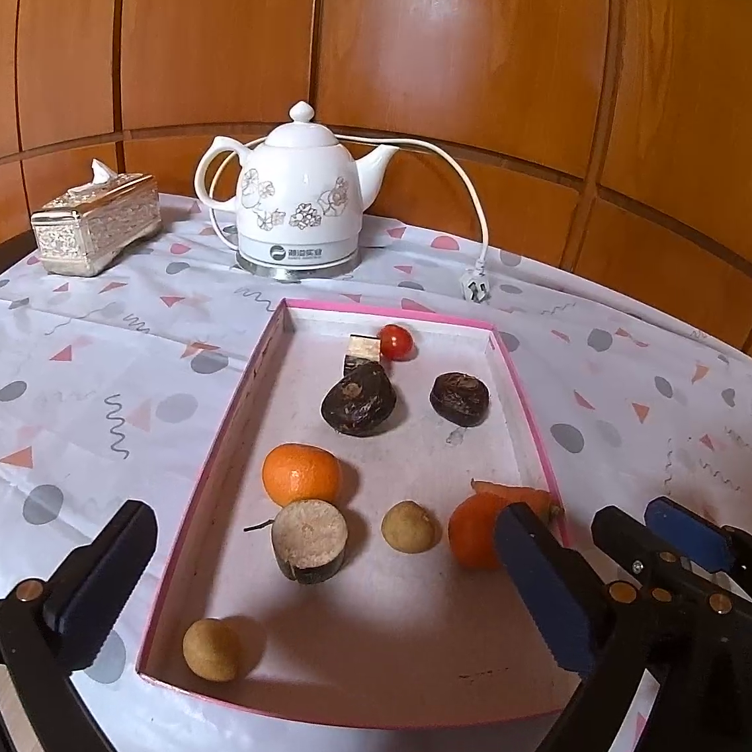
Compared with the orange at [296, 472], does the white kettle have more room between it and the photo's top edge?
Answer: no
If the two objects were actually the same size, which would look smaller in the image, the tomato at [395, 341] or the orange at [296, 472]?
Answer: the tomato
